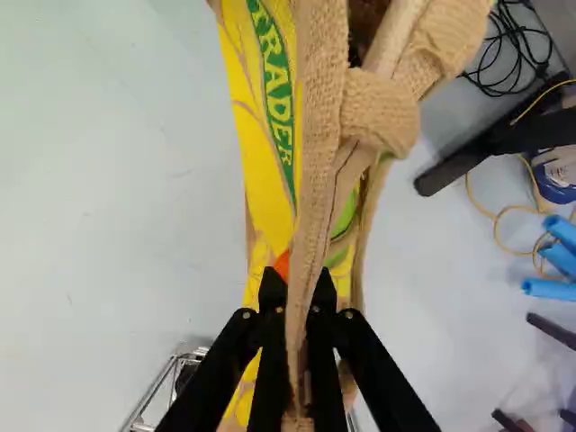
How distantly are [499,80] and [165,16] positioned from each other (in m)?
1.003

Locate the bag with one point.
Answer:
[261, 170]

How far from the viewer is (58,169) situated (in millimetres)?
639

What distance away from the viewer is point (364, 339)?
10.9 cm

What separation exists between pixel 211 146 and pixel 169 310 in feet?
1.829

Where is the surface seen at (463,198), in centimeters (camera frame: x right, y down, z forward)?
(54.1, -8.4, 69.4)

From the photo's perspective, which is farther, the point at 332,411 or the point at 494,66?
the point at 494,66

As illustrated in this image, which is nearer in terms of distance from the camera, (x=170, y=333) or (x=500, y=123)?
(x=500, y=123)

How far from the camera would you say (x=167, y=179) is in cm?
65.5

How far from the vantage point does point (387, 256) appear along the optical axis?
713 mm

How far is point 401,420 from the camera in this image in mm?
78

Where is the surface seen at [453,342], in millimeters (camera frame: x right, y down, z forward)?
(568, 429, 769)

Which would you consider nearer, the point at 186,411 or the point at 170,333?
the point at 186,411

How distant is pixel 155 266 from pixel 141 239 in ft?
0.315

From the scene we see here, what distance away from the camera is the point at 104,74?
0.603m

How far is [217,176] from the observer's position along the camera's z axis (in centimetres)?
65.8

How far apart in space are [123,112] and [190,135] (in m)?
0.202

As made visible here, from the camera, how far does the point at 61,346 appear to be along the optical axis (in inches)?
28.48
